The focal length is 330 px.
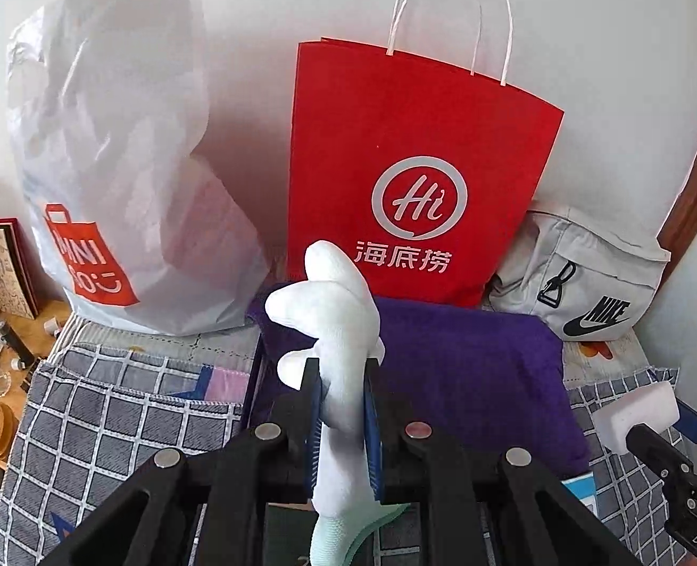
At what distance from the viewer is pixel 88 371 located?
0.25 metres

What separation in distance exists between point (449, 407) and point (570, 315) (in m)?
0.21

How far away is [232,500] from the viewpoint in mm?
51

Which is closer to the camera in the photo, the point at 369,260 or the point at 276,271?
the point at 369,260

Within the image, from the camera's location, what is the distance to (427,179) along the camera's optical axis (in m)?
0.26

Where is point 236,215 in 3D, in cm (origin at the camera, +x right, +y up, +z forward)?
(-10.0, 6.1, 27.7)

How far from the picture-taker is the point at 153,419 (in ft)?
0.79

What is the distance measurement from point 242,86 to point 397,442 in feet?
1.16

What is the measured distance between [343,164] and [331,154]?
13mm

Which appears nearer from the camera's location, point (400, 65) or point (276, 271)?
point (400, 65)

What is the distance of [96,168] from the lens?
150 millimetres

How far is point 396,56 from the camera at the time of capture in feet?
0.63

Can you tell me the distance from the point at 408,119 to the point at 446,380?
0.25 m

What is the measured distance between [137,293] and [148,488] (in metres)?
0.22

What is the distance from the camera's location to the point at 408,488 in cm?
6.3

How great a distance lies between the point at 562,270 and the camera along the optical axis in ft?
1.11

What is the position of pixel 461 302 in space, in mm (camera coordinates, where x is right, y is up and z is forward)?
(131, -22, 364)

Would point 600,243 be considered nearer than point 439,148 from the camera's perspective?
No

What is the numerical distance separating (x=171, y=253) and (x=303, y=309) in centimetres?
13.9

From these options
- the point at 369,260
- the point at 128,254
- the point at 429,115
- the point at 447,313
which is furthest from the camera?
the point at 447,313

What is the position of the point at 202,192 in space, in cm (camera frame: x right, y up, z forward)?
(-11.1, 6.9, 22.5)

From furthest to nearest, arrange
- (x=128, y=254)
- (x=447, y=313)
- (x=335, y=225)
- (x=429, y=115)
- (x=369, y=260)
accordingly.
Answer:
(x=447, y=313), (x=369, y=260), (x=335, y=225), (x=429, y=115), (x=128, y=254)

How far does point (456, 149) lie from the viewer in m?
0.24
